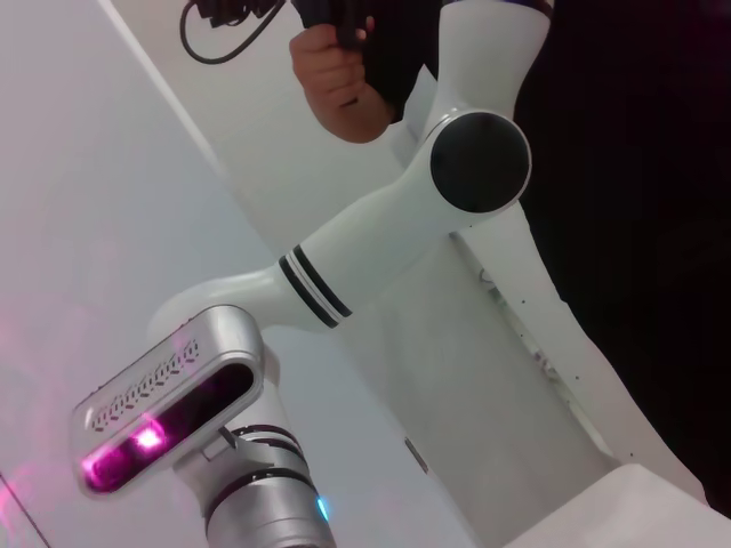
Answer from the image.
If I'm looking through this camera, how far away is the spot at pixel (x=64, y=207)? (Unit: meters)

0.789 meters

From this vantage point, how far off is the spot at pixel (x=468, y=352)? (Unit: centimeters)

194.1 centimeters

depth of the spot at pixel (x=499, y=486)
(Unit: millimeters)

1914 millimeters

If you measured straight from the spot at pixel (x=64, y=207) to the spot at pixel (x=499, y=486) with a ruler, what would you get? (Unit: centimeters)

148.5 centimeters

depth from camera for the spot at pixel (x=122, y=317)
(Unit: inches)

30.9 inches

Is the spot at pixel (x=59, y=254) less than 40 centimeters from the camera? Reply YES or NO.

NO

